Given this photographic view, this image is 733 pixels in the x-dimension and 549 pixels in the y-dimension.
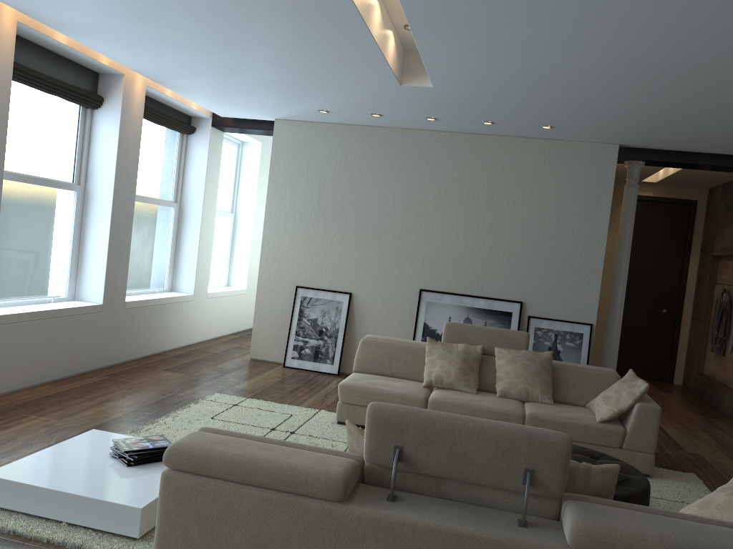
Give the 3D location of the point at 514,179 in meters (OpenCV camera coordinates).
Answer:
(1.68, -1.08, 7.22)

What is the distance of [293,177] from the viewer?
7.76 meters

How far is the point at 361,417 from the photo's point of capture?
5377 millimetres

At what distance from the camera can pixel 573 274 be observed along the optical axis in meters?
7.11

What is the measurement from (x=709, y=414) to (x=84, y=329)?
23.6 ft

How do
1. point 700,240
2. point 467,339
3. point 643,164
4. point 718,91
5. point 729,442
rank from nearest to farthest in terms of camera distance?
point 718,91 → point 467,339 → point 729,442 → point 643,164 → point 700,240

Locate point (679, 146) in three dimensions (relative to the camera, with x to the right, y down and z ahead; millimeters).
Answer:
(3329, -1366, 6748)

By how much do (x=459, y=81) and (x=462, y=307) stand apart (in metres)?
2.90

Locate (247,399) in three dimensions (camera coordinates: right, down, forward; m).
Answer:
(-1.11, 1.16, 5.91)

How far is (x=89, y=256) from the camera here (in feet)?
21.3

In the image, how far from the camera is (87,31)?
16.4 feet

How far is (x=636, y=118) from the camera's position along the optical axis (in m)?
5.78

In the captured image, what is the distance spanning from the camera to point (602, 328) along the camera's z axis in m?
9.83

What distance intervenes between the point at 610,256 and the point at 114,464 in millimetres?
8210

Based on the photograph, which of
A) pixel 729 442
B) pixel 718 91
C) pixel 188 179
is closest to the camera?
pixel 718 91

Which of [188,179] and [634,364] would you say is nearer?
[188,179]

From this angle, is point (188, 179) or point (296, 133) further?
point (188, 179)

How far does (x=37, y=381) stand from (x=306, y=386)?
8.41 ft

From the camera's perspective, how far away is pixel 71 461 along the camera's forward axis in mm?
3534

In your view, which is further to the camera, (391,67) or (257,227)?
(257,227)

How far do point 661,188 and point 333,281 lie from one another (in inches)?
213

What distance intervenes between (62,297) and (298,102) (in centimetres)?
312

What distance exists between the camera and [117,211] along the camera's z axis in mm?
6515
